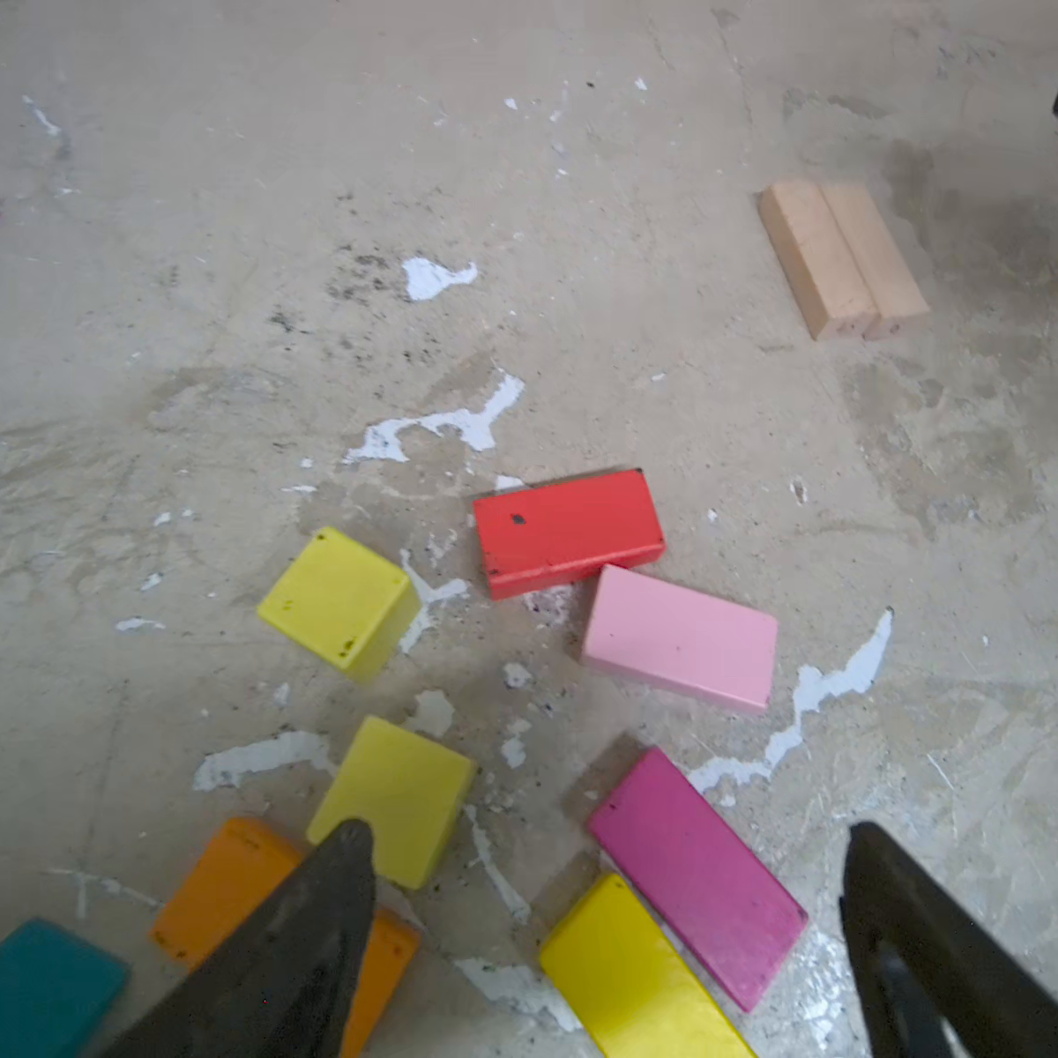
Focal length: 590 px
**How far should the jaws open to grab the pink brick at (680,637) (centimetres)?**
3.1 cm

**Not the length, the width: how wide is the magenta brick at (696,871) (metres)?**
0.030 m

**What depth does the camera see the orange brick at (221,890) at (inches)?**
5.8 in

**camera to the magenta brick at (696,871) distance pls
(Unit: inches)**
6.6 in

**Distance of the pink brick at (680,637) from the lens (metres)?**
0.190 m

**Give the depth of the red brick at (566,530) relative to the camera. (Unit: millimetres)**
197 mm

